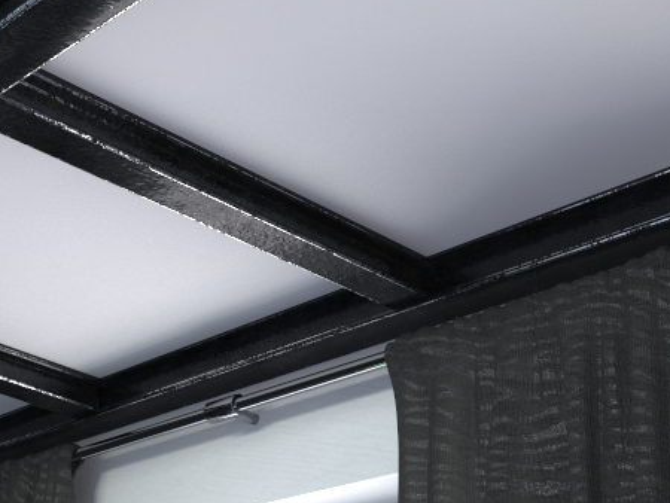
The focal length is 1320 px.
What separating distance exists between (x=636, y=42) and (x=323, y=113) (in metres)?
0.42

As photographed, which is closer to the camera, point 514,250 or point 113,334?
point 514,250

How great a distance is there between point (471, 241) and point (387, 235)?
13 cm

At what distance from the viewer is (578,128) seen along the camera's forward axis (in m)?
1.75

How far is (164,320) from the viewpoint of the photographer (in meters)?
2.42

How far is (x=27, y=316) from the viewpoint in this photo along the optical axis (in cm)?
243

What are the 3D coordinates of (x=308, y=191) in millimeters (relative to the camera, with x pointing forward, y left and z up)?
(1940, 38, 88)

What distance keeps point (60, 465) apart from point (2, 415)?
34 cm

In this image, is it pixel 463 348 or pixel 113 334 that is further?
pixel 113 334

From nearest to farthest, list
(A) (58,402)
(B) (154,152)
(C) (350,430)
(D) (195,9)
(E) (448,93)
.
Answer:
(D) (195,9) < (E) (448,93) < (B) (154,152) < (C) (350,430) < (A) (58,402)

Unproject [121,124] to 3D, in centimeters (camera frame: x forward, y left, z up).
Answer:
(176, 29, 17)

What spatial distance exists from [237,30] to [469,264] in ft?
2.21

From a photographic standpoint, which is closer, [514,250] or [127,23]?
[127,23]

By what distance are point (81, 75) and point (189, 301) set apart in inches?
28.5

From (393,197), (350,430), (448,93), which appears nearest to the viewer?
(448,93)

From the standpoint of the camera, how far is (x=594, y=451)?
5.75 ft

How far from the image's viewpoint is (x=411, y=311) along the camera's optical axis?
6.97ft

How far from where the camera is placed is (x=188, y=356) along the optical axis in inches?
101

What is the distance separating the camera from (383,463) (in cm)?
216

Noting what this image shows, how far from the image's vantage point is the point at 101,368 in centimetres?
265

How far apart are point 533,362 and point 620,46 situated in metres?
0.50

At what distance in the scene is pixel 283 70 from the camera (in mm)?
1651

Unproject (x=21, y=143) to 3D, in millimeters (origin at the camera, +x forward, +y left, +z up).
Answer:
(1848, 445, 151)
